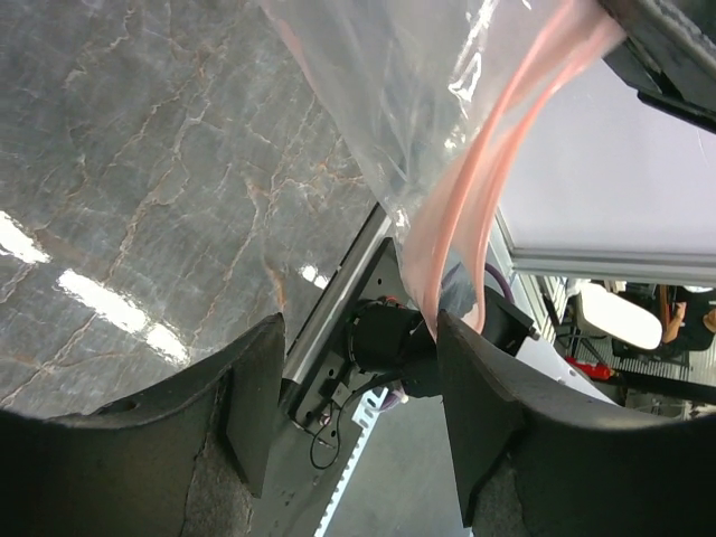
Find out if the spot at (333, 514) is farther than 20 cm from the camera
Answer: Yes
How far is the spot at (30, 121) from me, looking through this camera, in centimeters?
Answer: 22 cm
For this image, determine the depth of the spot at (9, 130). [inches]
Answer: 8 in
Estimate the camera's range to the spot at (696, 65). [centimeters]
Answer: 9 cm
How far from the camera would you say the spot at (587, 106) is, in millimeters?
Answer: 470 mm
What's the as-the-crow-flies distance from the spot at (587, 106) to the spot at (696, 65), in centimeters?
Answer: 44 cm
